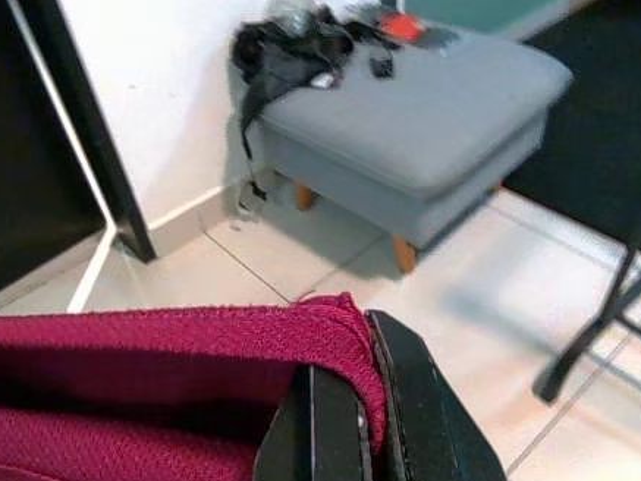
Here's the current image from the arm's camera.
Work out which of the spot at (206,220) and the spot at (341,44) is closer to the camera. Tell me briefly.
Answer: the spot at (341,44)
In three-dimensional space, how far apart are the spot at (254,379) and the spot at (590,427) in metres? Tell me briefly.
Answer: 1.072 m
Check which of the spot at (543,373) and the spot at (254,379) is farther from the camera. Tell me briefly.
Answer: Looks like the spot at (543,373).
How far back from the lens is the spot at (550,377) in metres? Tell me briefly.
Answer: Approximately 1.024 m.
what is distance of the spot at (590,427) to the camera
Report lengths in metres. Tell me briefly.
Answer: Close to 1.008 m.
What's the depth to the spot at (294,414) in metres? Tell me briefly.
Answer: Around 0.074 m.
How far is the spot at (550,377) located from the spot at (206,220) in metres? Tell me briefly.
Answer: About 0.829 m apart.
